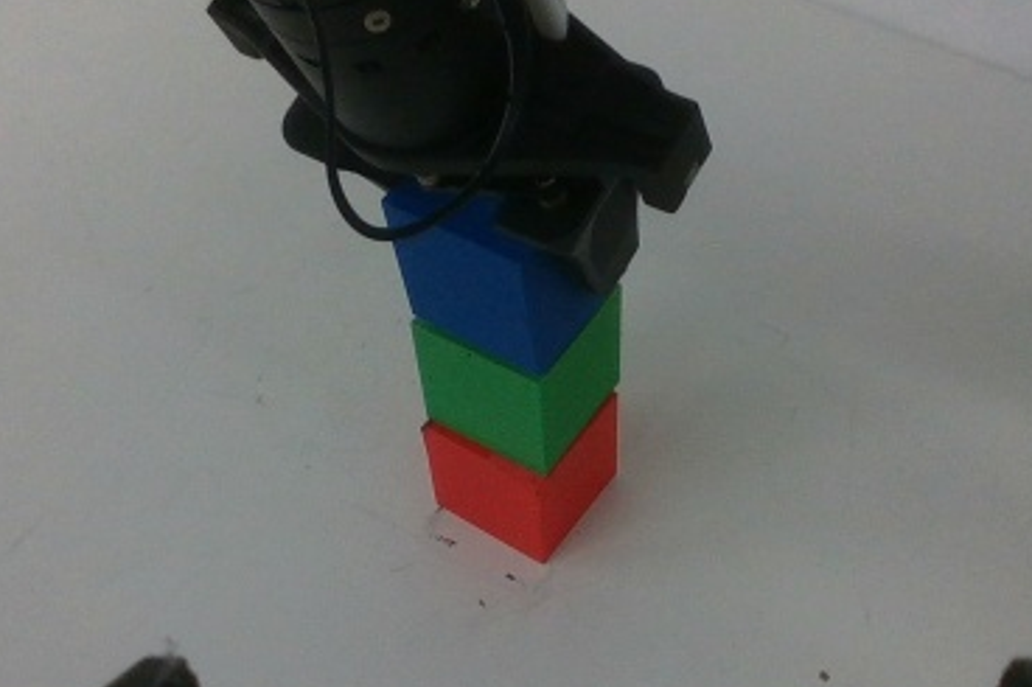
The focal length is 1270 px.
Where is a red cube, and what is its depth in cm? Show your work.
Location: (523, 486)
Edges: (435, 500), (615, 472)
Span in the image = √((615 − 435)² + (500 − 472)²) = 182 px
Real span ≈ 6.9 cm
Distance = focal length × real span ÷ span in the image = 1270 × 6.9 ÷ 182 = 48.1 cm
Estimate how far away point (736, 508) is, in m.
0.484
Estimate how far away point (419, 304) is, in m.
0.396
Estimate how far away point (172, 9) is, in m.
0.677
